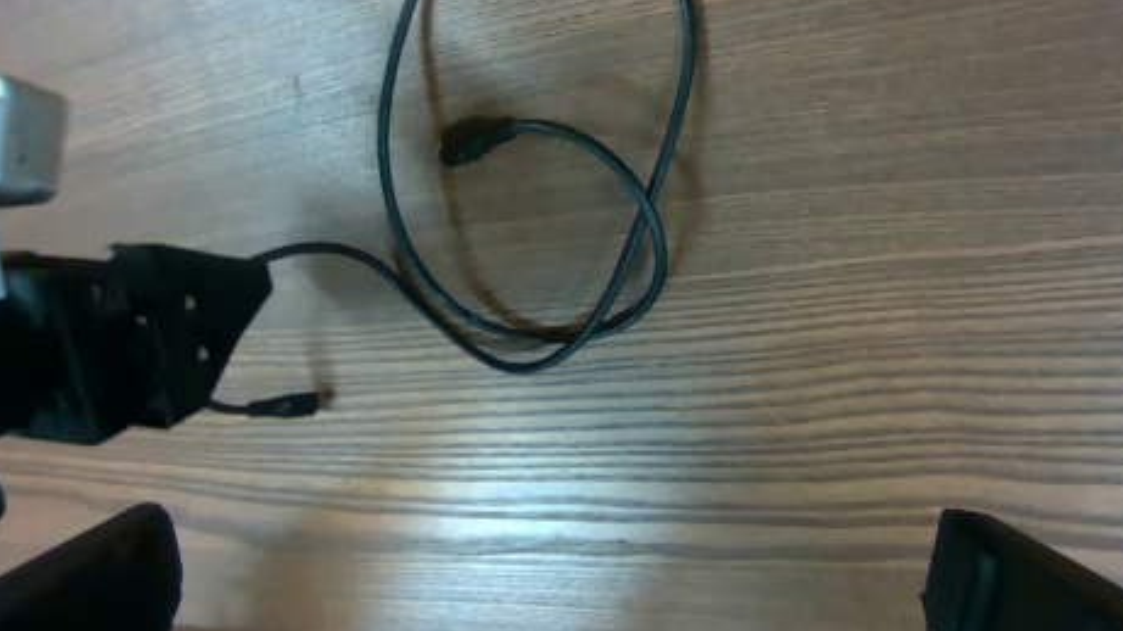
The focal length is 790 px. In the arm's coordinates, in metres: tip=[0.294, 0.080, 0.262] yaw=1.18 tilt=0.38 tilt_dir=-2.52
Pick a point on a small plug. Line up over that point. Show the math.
Small plug: pixel (473, 135)
Spot straight below the gripper: (767, 203)
Gap right in the picture ≈ -0.143 m
Gap up in the picture ≈ 0.026 m
Picture right, in the arm's axes = (cos(yaw), sin(yaw)) = (cos(1.18), sin(1.18)) = (0.381, 0.925)
Picture up, in the arm's axes = (-sin(yaw), cos(yaw)) = (-0.925, 0.381)
Move = gap right × picture right + gap up × picture up = -0.143 × (0.381, 0.925) + 0.026 × (-0.925, 0.381) = (-0.079, -0.122) m
New position = tip + move = (0.294, 0.080) + (-0.079, -0.122) = (0.215, -0.042) m
Distance to move = √((-0.079)² + (-0.122)²) = 0.145 m
Already lined up (within 0.02 m)? 0.145 ≥ 0.02, so no
